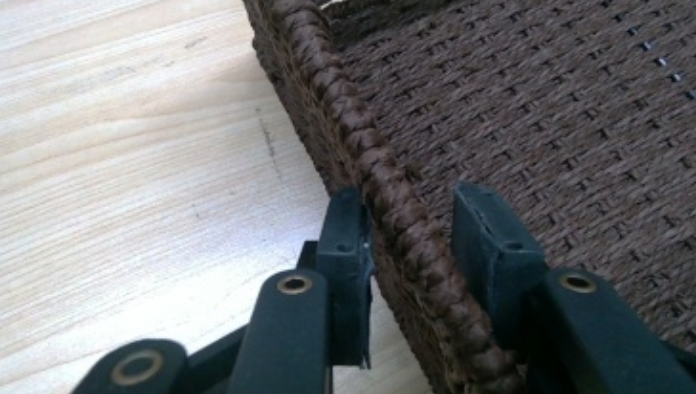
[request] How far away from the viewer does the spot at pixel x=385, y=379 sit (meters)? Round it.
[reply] 0.17 meters
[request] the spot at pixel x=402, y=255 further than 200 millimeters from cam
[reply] no
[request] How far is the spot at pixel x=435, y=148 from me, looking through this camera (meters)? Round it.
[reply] 0.19 meters
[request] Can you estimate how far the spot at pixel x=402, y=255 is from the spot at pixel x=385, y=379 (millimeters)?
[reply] 112 millimeters
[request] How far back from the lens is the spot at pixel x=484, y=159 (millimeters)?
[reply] 189 millimeters
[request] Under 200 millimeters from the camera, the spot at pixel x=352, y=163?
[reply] yes
